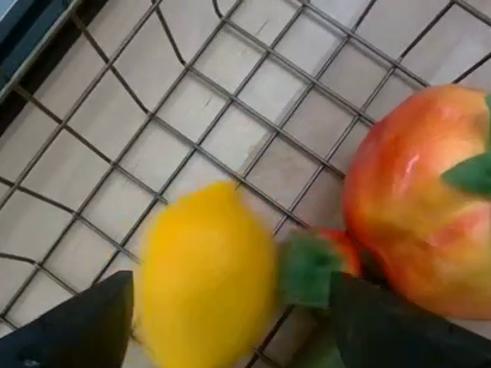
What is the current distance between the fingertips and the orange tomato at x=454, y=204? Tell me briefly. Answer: The distance from the fingertips to the orange tomato at x=454, y=204 is 6.6 cm.
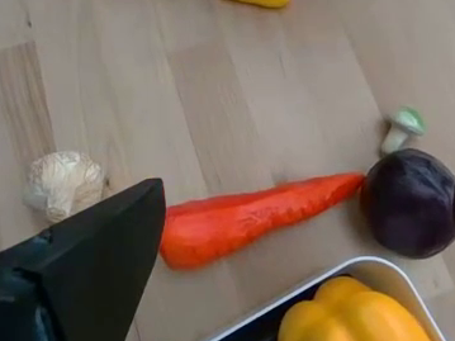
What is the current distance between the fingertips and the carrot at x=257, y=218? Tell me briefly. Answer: The distance from the fingertips to the carrot at x=257, y=218 is 15.7 cm.
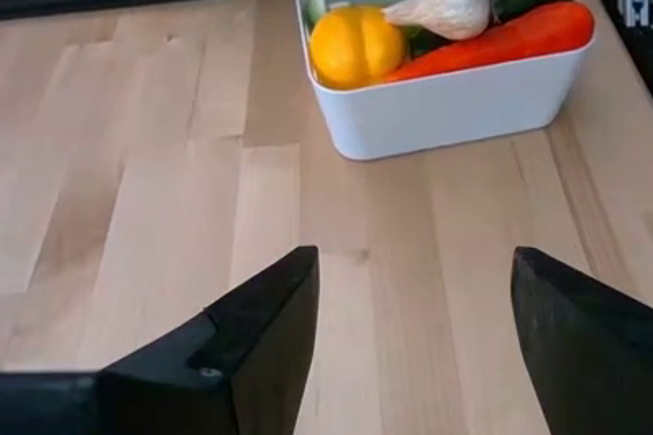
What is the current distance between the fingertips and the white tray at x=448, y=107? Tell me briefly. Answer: The distance from the fingertips to the white tray at x=448, y=107 is 26.1 cm.
